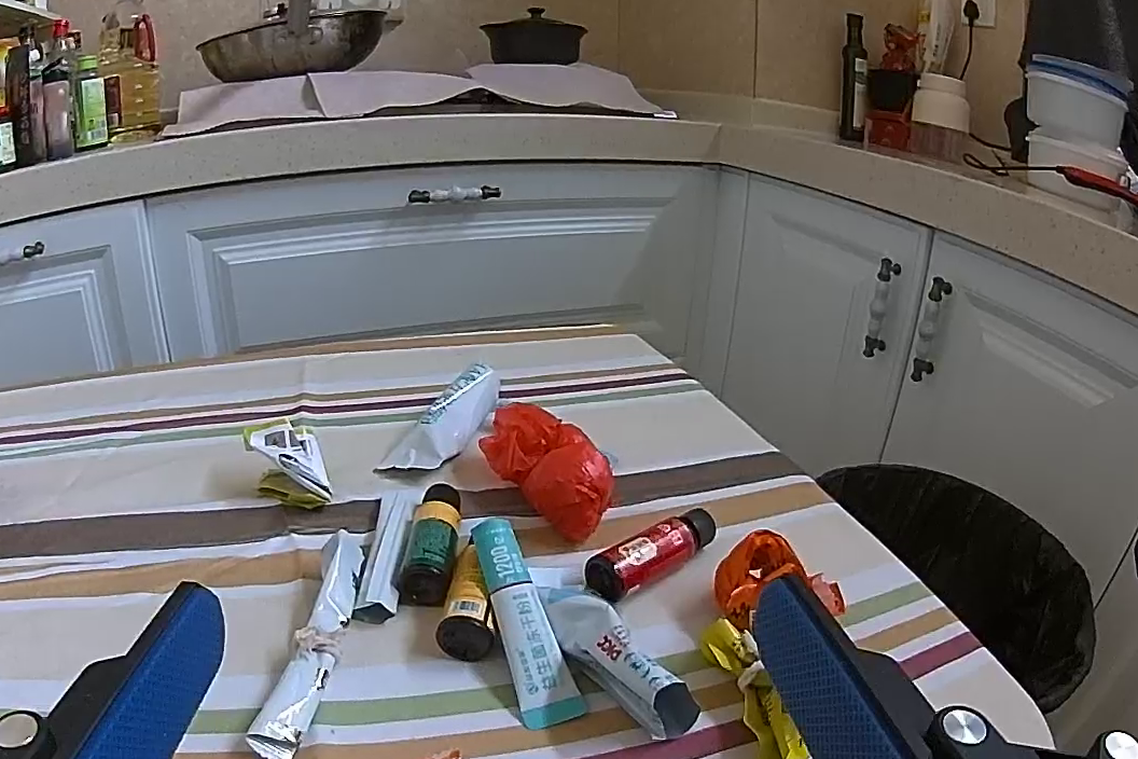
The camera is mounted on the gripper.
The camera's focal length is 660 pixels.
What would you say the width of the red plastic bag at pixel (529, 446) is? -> About 44 mm.
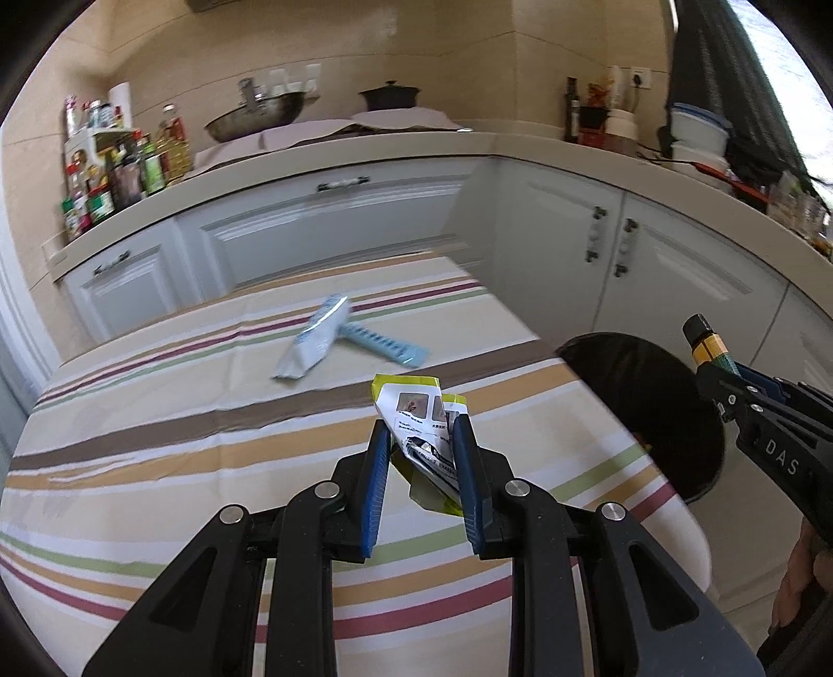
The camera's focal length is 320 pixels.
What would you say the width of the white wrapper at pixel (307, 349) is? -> About 31 mm.
